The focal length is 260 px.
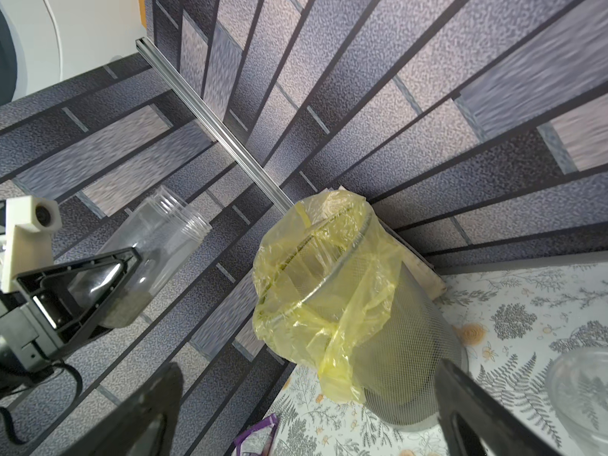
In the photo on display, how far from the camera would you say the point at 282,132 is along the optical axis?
2.171 ft

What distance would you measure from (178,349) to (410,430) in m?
0.549

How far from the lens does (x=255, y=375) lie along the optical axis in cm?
72.4

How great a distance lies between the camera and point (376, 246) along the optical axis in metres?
0.316

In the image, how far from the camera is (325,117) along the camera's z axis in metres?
0.555

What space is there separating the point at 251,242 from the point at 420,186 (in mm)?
500

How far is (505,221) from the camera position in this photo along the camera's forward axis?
1.494 ft

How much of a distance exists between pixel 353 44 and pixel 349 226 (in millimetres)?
285

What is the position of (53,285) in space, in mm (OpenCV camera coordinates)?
(-204, 44, 208)

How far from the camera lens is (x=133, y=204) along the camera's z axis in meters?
0.664

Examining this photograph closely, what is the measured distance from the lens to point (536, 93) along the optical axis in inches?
12.99

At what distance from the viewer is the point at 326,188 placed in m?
0.700

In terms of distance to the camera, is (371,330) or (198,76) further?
(198,76)

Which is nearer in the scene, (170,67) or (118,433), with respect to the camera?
(118,433)

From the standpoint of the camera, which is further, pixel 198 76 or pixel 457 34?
pixel 198 76

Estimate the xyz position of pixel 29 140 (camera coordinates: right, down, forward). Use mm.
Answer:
(-631, -188, 591)

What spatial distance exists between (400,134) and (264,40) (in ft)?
1.081

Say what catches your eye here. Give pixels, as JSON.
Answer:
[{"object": "wide clear jar", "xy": [157, 244]}, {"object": "grey mesh bin", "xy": [410, 367]}]
